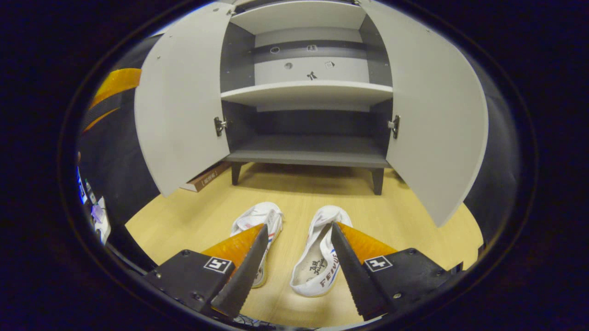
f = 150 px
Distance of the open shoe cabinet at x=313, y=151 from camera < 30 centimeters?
no
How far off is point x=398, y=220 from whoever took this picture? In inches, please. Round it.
11
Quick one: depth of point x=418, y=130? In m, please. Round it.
0.18
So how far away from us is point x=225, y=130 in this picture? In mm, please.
390
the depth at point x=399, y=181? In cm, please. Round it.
44
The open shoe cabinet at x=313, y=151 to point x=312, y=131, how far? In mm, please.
221
